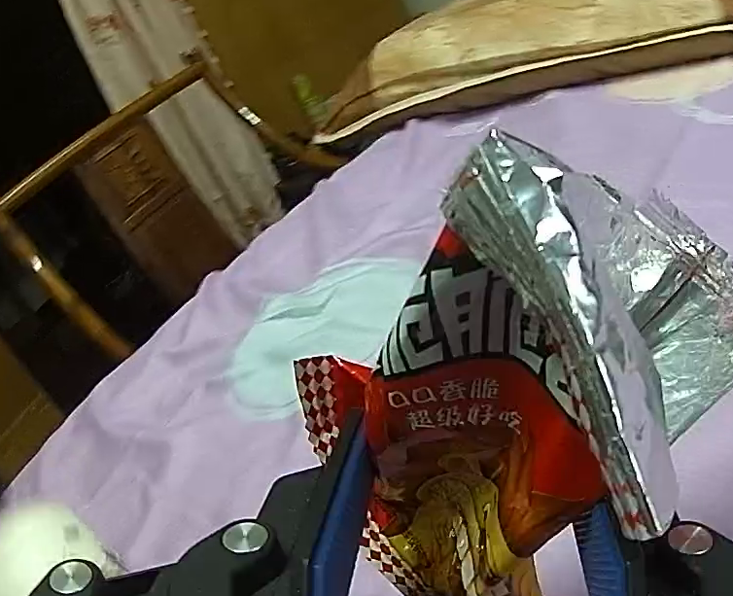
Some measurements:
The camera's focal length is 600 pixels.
(1) Does the surface at (663, 256) or the surface at (101, 156) sit farther from the camera? Tell me briefly.
Solution: The surface at (101, 156).
(2) Does the surface at (157, 414) or the surface at (334, 569) sit farther from the camera? Tell me briefly.
Solution: The surface at (157, 414).
(3) Does the surface at (4, 85) or the surface at (480, 340) sit farther from the camera? Tell me briefly.
Solution: The surface at (4, 85).
(4) The surface at (591, 294) is how far from the camera? Give it in cm. Tell me briefly.
Solution: Estimated at 7.4 centimetres.
(5) What distance separates the surface at (591, 294) from the surface at (101, 156)? Give it in cm. Tell me briefly.
Solution: Close to 114.0 centimetres.
(6) Say how far the surface at (480, 340) is from the surface at (663, 256). Give it in cm. Tell me briefly.
Solution: Close to 3.2 centimetres.
